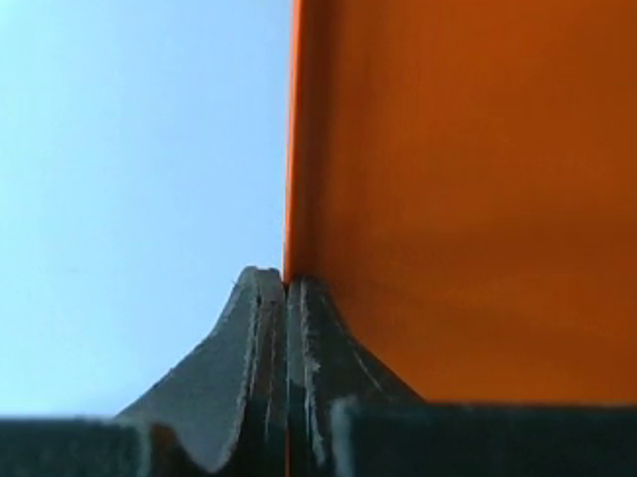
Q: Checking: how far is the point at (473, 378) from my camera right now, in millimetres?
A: 165
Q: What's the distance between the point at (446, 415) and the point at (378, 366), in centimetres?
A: 6.0
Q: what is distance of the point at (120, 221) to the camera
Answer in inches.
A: 26.0
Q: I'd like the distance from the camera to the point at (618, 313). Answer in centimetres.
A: 16.1
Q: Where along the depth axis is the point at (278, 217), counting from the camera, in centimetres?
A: 69.3
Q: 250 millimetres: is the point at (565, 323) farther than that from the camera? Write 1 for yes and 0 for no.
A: 0
